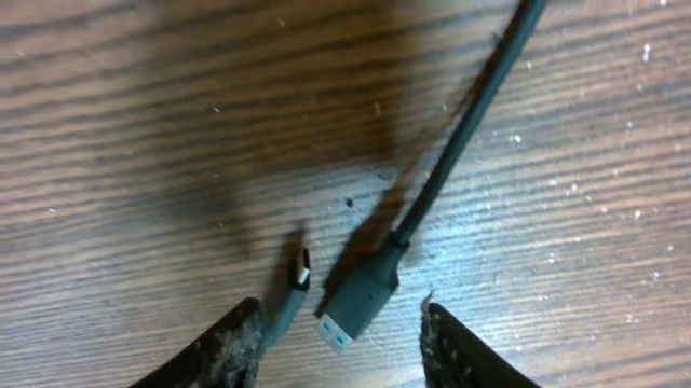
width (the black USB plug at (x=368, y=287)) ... 1.3 centimeters.
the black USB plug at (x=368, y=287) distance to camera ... 10.3 centimeters.
